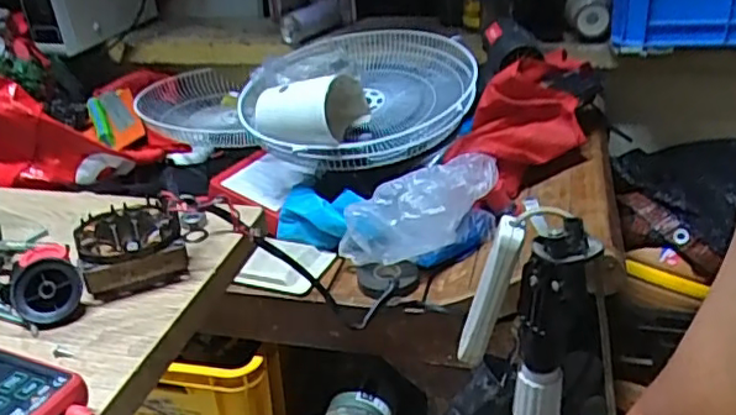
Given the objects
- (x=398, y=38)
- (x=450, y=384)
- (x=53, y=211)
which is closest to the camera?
(x=53, y=211)

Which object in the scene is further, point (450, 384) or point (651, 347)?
point (651, 347)

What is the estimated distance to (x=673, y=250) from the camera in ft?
3.831

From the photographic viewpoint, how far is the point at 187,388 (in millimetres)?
1165

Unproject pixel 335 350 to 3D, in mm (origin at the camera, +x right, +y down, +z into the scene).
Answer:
(-53, 232, 1122)

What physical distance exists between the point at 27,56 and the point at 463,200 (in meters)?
0.940

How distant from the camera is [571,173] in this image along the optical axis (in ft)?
3.738

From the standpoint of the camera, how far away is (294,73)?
4.394ft

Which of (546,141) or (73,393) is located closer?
(73,393)

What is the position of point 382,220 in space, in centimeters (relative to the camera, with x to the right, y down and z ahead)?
(2.1, 1.9, 103.5)

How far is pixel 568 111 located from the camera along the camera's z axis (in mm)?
1132

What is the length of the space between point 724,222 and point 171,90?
1.211m

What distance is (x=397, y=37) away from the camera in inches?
54.43

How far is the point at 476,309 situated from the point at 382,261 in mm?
432

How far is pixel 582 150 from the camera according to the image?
3.857ft

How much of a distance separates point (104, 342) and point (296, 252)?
2.295 ft

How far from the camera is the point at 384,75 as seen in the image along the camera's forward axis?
4.577 ft

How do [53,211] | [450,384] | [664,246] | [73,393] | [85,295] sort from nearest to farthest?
1. [73,393]
2. [85,295]
3. [53,211]
4. [450,384]
5. [664,246]

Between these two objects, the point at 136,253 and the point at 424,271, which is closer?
the point at 136,253

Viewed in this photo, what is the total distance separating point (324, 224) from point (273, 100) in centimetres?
21.8

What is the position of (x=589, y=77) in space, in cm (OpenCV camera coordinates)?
(40.2, -23.6, 125.2)

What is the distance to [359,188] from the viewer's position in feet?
3.984

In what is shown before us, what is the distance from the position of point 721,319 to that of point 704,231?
3.051 ft
